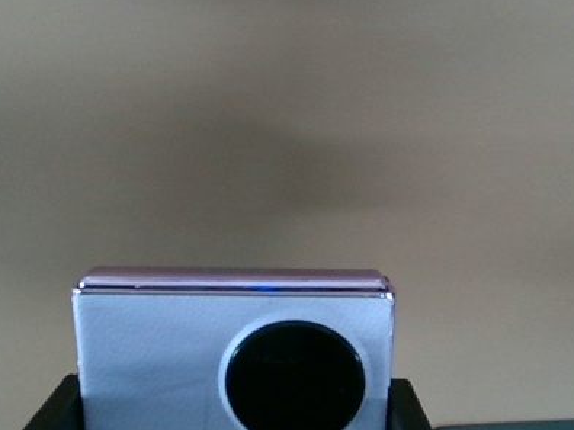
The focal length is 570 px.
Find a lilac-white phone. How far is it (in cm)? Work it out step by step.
Position in the image: (233, 410)
Edge pixels: (83, 396), (387, 396)
Apparent span = 387 - 83 = 304 px
Actual span ~ 7.3 cm
Depth = focal length * actual span / apparent span = 570 * 7.3 / 304 = 13.7 cm
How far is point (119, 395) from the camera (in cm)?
13.4
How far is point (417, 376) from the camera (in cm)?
36.9
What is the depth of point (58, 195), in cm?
30.1
